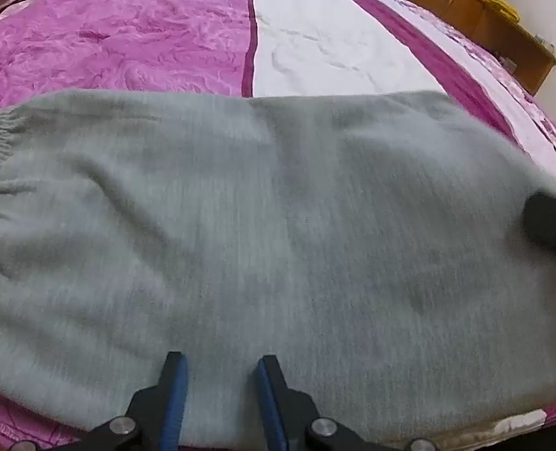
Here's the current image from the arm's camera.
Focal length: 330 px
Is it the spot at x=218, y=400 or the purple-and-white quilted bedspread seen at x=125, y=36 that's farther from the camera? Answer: The purple-and-white quilted bedspread seen at x=125, y=36.
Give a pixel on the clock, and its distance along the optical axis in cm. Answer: No clock in view, so I can't say.
